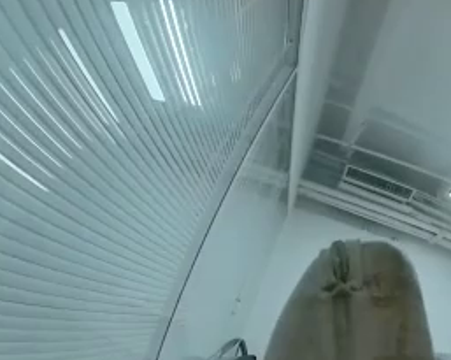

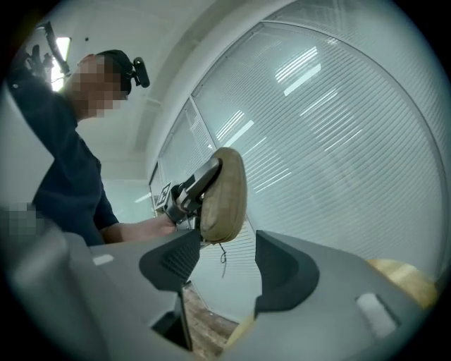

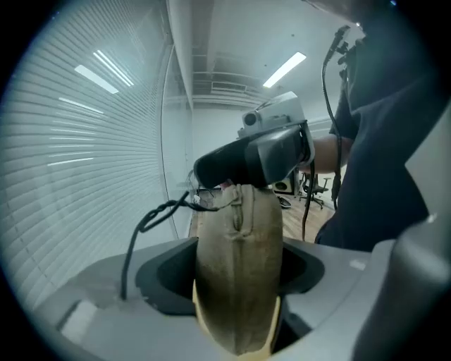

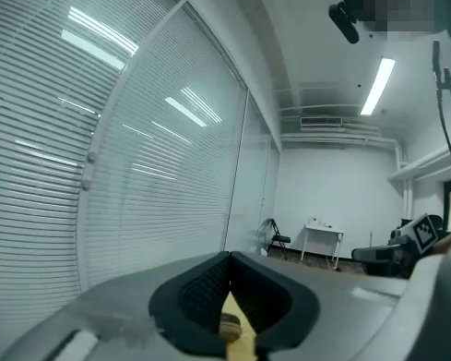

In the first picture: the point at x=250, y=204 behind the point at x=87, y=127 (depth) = 112.5 cm.
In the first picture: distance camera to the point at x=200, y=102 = 78.7 cm.
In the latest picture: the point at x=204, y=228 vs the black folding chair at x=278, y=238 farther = The black folding chair at x=278, y=238.
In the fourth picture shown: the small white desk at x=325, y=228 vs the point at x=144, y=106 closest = The point at x=144, y=106.
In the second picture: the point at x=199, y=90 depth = 95.8 cm.
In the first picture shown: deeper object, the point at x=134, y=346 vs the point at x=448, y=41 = The point at x=448, y=41.
